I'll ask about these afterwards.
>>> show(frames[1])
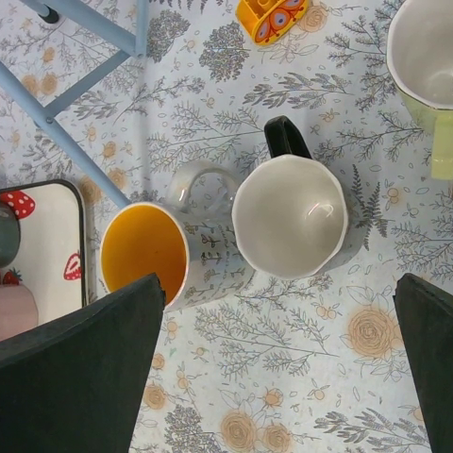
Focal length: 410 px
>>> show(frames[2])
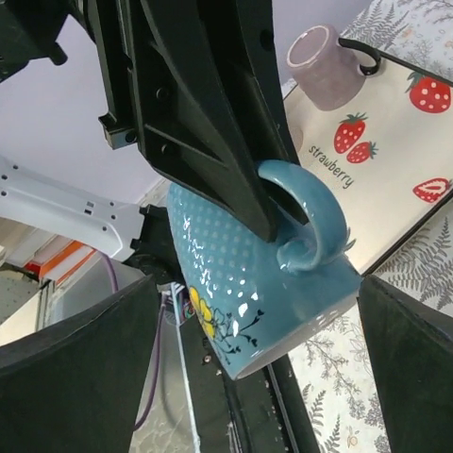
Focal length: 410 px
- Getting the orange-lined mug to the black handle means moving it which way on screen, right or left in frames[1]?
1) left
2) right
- 2
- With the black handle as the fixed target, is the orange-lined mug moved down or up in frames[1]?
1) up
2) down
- 1
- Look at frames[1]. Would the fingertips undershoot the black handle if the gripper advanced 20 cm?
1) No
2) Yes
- 1
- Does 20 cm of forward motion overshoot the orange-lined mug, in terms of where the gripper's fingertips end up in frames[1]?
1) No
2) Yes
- 2
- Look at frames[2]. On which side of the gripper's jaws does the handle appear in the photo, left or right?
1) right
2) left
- 1
